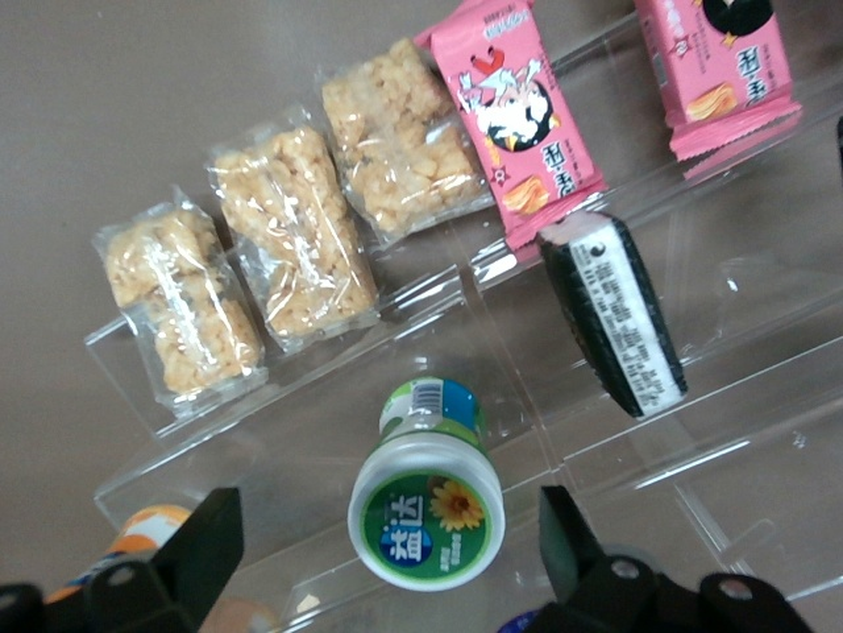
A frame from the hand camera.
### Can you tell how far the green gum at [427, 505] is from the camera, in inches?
6.8 in.

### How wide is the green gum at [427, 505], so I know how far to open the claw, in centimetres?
5.1 cm.

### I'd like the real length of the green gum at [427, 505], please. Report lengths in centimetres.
9.3 cm.

